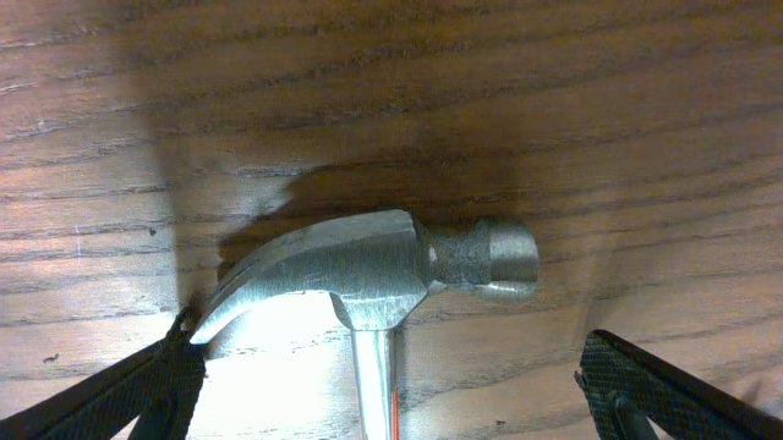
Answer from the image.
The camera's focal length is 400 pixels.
what's the side-to-side gap from the fingers to the hammer
Answer in millimetres. Roughly is fine. Just the number. Positive means left.
Answer: 3
camera to the hammer distance pls
Answer in millimetres. Roughly is fine. Just the number.
Answer: 72
In the wrist camera's image, what's the vertical gap between the hammer and the gripper's pointing direction (millimetres)? Roughly is fine. Just the number. Positive means down.
Answer: -35
